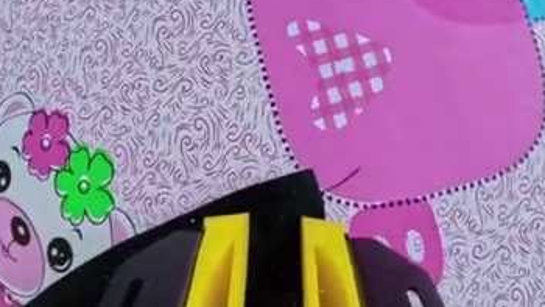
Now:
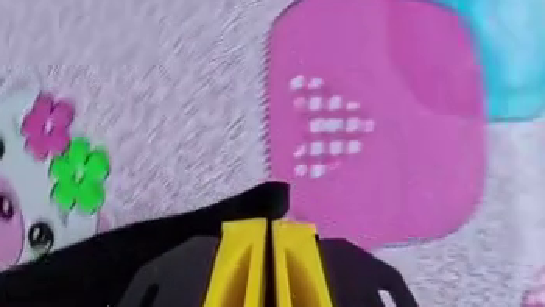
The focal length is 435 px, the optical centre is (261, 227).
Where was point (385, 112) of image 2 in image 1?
[403, 39]
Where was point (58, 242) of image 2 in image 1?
[77, 256]
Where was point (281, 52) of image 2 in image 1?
[267, 2]
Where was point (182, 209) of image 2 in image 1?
[199, 197]
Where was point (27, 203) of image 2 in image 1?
[40, 223]
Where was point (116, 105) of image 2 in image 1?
[106, 103]
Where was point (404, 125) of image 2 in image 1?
[428, 48]
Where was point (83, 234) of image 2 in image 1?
[101, 244]
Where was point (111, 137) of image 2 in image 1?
[108, 137]
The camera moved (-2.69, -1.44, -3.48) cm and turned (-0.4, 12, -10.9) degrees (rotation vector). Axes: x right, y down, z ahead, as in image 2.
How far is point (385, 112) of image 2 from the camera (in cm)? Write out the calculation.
In image 1: (403, 39)
Lens distortion: too large to triangulate
Depth ≈ 22.6 cm
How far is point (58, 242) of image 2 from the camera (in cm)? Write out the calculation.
In image 1: (77, 256)
Lens distortion: too large to triangulate
Depth ≈ 22.2 cm
